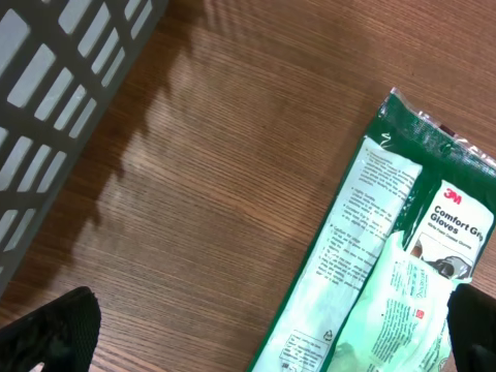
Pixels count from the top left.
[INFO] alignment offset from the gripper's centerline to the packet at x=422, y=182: Right 11.9 centimetres / down 4.3 centimetres.
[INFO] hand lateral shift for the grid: Left 9.4 centimetres.
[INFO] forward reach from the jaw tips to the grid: 7.3 centimetres.
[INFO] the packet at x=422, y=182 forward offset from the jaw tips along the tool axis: 17.3 centimetres.
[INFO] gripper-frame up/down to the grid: Up 6.1 centimetres.
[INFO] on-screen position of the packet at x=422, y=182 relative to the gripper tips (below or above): Above.
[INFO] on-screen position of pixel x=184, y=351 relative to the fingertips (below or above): Below.
